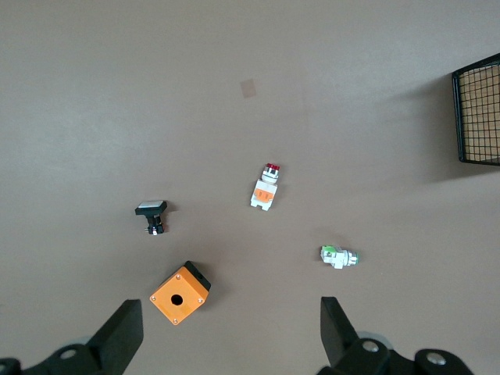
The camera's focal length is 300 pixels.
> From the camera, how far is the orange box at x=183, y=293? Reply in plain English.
Roughly 540 mm from the viewpoint.
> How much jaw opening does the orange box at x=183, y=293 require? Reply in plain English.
About 97 mm.
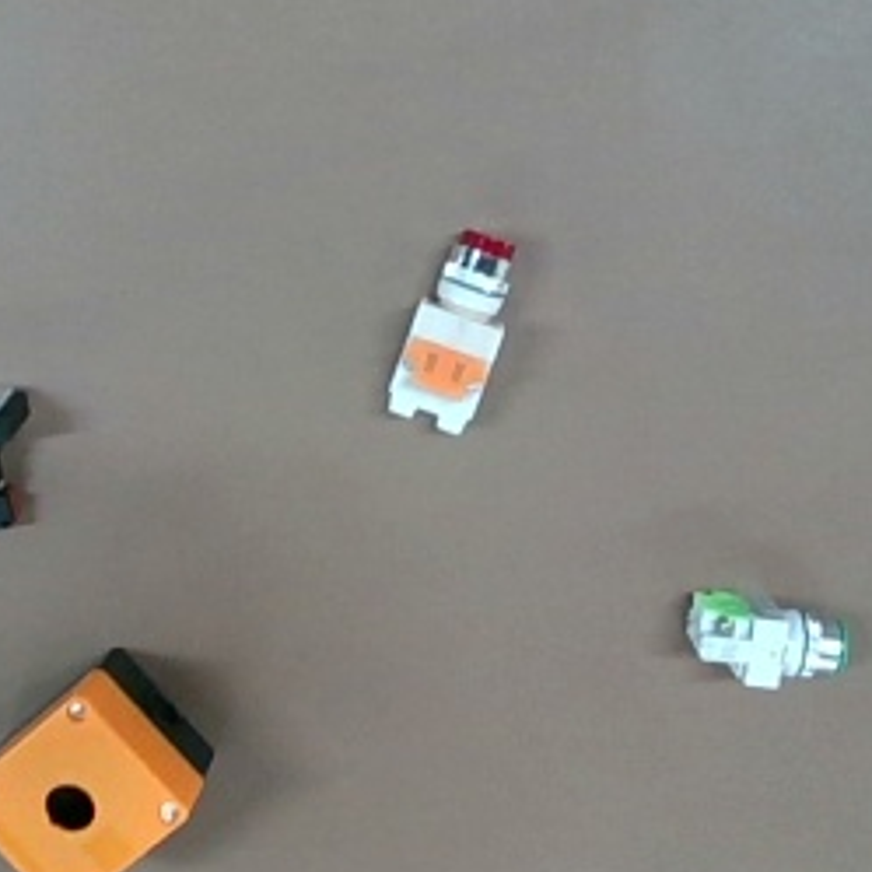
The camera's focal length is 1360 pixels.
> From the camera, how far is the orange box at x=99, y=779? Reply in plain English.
Roughly 571 mm from the viewpoint.
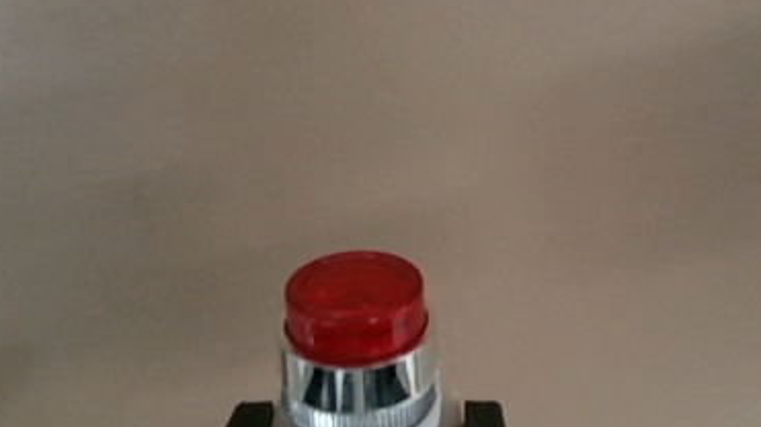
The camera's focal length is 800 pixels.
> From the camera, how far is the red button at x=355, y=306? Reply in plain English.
Roughly 131 mm from the viewpoint.
